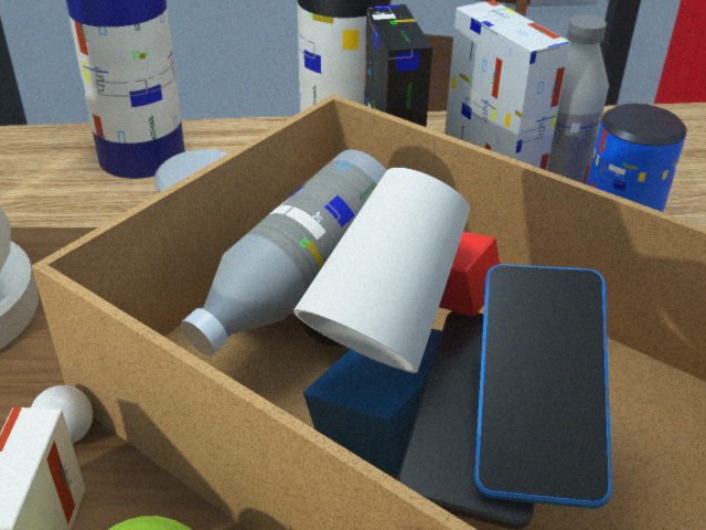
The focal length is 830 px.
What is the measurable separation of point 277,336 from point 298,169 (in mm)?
146

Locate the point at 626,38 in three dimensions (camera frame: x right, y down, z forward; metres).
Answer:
(0.869, -0.722, 2.650)

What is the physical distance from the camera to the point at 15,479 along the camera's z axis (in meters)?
0.43

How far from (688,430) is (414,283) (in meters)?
0.24

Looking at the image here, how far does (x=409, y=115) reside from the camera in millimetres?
698

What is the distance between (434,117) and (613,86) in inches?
79.98

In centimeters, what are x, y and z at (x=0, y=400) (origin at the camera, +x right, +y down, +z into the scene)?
(-24.9, 9.5, 58.0)

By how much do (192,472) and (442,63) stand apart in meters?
1.72

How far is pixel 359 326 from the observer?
45.2 cm

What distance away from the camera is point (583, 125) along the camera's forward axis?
2.342 ft

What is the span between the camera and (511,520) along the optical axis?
427 millimetres

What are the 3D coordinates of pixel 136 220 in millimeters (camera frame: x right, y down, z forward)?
(-147, -30, 557)

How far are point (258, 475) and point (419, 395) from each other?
4.34 inches

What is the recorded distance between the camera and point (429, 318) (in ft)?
1.57

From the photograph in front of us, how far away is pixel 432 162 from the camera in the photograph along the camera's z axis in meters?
0.66

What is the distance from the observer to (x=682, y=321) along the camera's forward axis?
58.9cm

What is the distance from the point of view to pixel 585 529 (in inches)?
19.76
